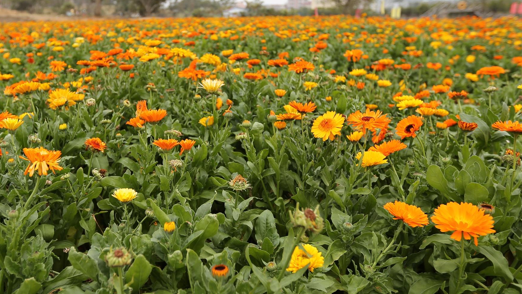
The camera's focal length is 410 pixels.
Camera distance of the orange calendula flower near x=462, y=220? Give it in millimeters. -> Approx. 482 millimeters.
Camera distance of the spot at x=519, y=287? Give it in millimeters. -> Approx. 507 millimeters.
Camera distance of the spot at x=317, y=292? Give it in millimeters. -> Approx. 554 millimeters.
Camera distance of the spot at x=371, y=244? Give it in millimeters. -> Approx. 574 millimeters.
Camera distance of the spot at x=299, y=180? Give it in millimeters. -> Approx. 722 millimeters.
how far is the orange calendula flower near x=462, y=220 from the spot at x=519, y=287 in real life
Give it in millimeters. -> Approx. 127 millimeters.
